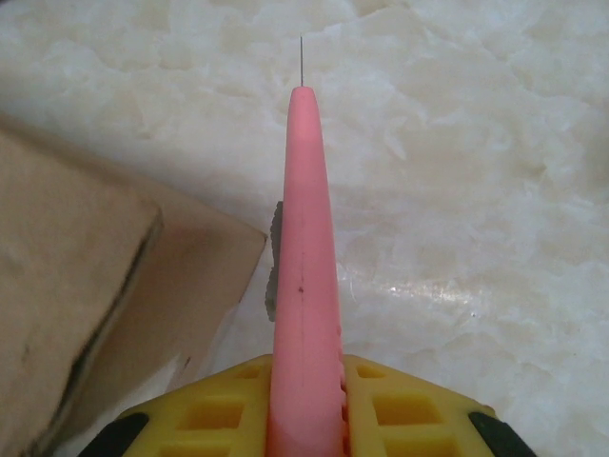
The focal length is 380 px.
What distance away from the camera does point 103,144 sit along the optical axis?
0.727ft

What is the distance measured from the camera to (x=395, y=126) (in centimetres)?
22.5

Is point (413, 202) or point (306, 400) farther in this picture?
point (413, 202)

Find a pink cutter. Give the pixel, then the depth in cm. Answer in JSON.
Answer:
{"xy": [304, 239], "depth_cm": 8.6}

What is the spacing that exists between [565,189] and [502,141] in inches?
1.89

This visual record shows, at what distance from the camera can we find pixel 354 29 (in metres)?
0.227

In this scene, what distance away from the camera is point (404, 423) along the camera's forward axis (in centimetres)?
7.2

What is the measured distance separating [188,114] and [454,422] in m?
0.212

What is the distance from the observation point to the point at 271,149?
22.3cm

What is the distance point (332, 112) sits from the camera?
22.4 cm

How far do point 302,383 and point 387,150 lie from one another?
7.14 inches

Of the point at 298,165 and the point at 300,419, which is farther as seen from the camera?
the point at 298,165

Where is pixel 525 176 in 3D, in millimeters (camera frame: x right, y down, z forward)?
(134, -34, 224)

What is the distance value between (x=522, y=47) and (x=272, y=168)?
17.1 centimetres

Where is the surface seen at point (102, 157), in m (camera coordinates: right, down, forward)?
(-0.118, -0.044, 0.216)

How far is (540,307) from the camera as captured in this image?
0.220m

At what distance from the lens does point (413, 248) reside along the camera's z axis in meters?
0.221

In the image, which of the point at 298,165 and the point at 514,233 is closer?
the point at 298,165
